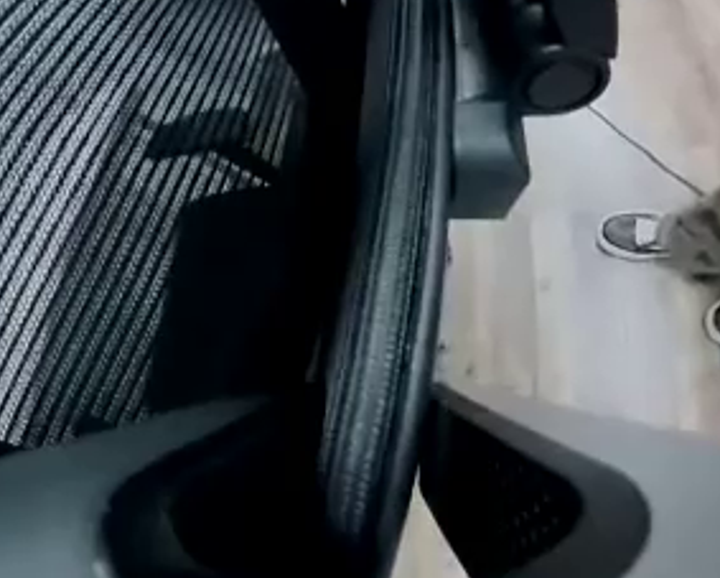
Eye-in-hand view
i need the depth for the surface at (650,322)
72.4 centimeters
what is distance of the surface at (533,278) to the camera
87.7 centimeters
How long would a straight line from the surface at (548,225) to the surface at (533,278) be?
13.9 centimeters
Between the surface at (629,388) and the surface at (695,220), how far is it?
36.8 centimeters
